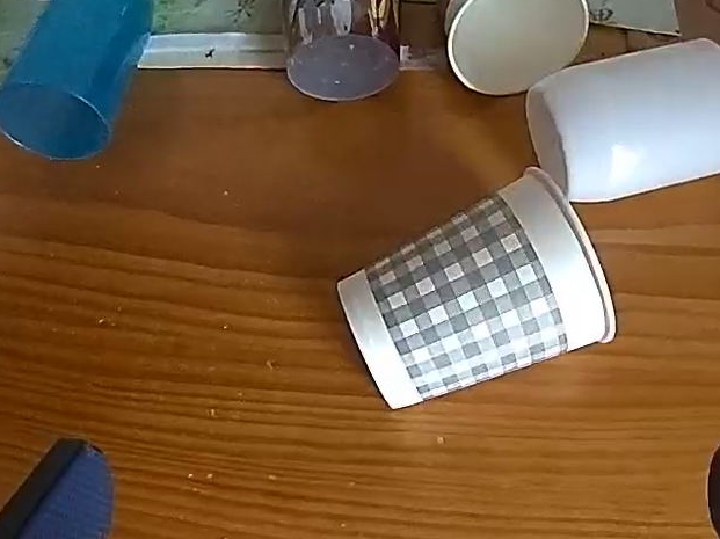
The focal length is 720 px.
<question>Which way would a fan aimed from the printed cup at (x=515, y=21) at the blue plastic cup at (x=77, y=31) push the air, right or left as seen by the camera?</question>
<answer>left</answer>
<question>In the camera view, does sliding the white paper cup at (x=495, y=293) toward the blue plastic cup at (x=77, y=31) mean moving it left or right?</question>
<answer>left</answer>
